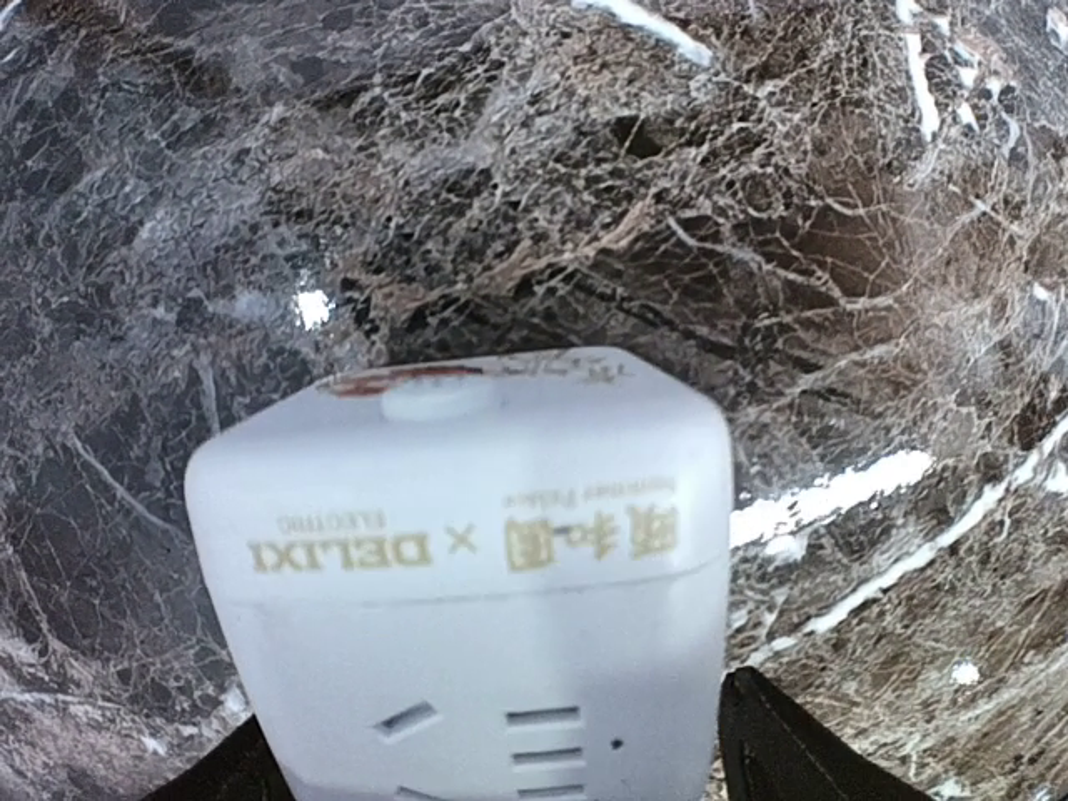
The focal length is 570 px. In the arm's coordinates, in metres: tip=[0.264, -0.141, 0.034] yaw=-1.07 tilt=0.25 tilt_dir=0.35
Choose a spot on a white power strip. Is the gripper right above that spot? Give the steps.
White power strip: pixel (464, 558)
Where the gripper would land: (529, 640)
Error right in the image ≈ -0.007 m
Error up in the image ≈ 0.047 m
Image right, in the arm's axes = (cos(yaw), sin(yaw)) = (cos(-1.07), sin(-1.07)) = (0.480, -0.877)
Image up, in the arm's axes = (-sin(yaw), cos(yaw)) = (0.877, 0.480)
Move = error right × image right + error up × image up = -0.007 × (0.480, -0.877) + 0.047 × (0.877, 0.480) = (0.038, 0.029) m
New position = tip + move = (0.264, -0.141) + (0.038, 0.029) = (0.302, -0.112) m
Length of the move = √(0.038² + 0.029²) = 0.048 m
Lined up (within 0.02 m)? 0.048 ≥ 0.02, so no
